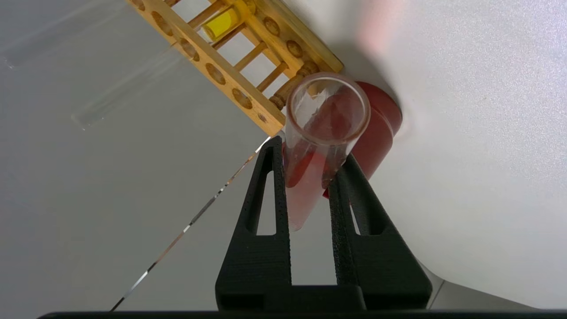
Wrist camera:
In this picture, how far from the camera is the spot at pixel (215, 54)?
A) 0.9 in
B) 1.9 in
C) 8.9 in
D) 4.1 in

C)

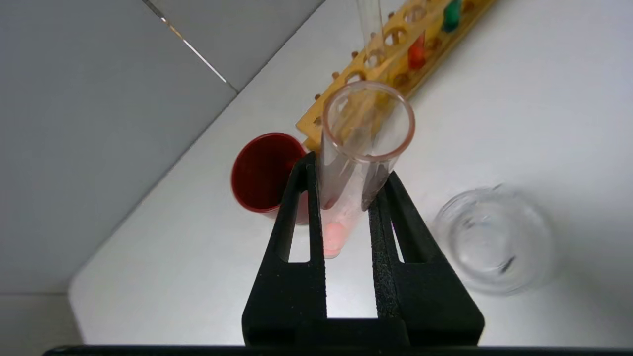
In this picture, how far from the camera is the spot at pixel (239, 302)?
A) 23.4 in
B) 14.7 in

B)

